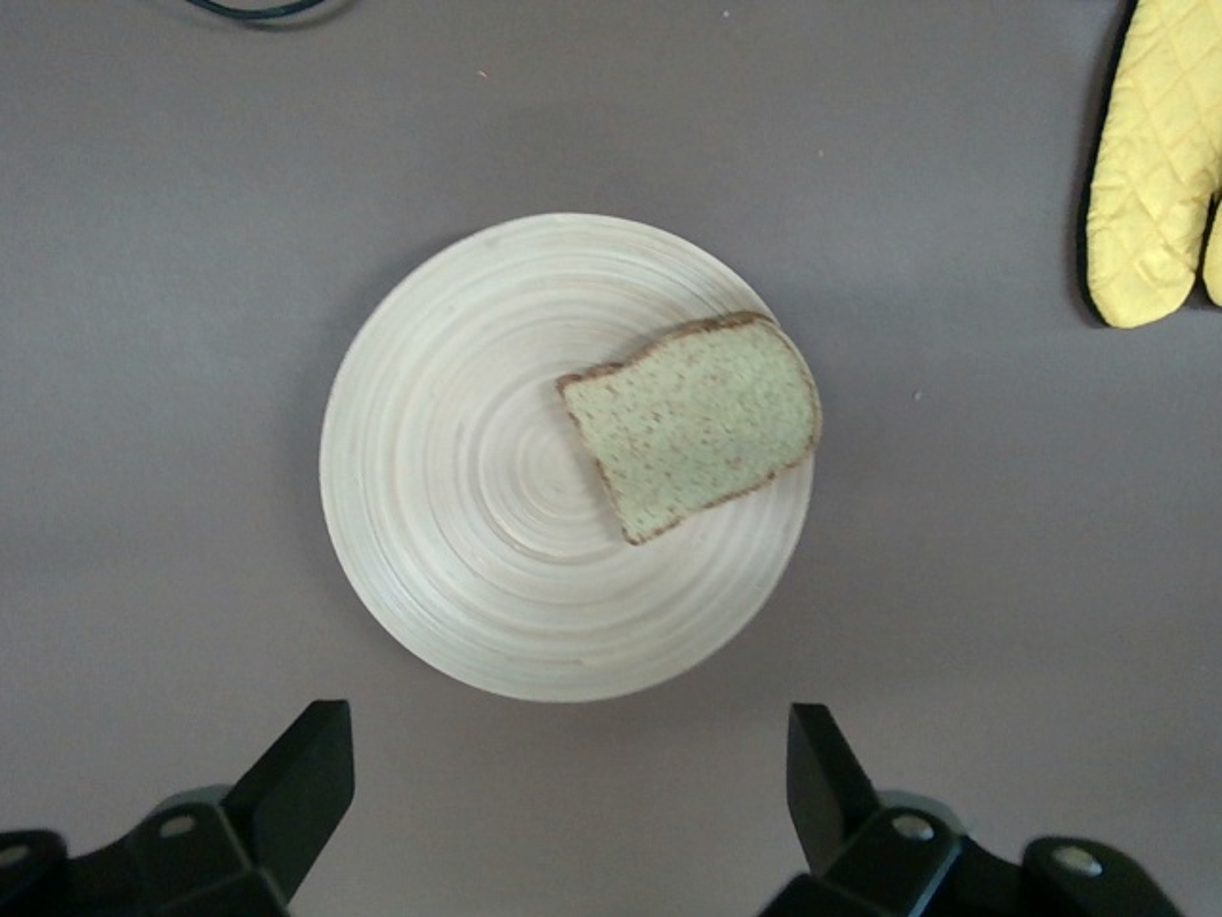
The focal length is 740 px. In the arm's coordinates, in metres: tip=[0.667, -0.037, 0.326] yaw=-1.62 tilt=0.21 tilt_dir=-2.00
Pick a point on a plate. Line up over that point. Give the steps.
Plate: pixel (468, 511)
Where the gripper would land: (505, 486)
Error right in the picture ~ -0.024 m
Error up in the picture ~ -0.013 m
Picture right, in the arm's axes = (cos(yaw), sin(yaw)) = (cos(-1.62), sin(-1.62)) = (-0.049, -0.999)
Picture up, in the arm's axes = (-sin(yaw), cos(yaw)) = (0.999, -0.049)
Move = error right * picture right + error up * picture up = -0.024 * (-0.049, -0.999) + (-0.013) * (0.999, -0.049) = (-0.012, 0.025) m
Target = tip + move = (0.667, -0.037) + (-0.012, 0.025) = (0.655, -0.012) m
Length of the move = sqrt((-0.012)**2 + 0.025**2) = 0.028 m
Lined up before the move (within 0.02 m)? 0.028 >= 0.02, so no
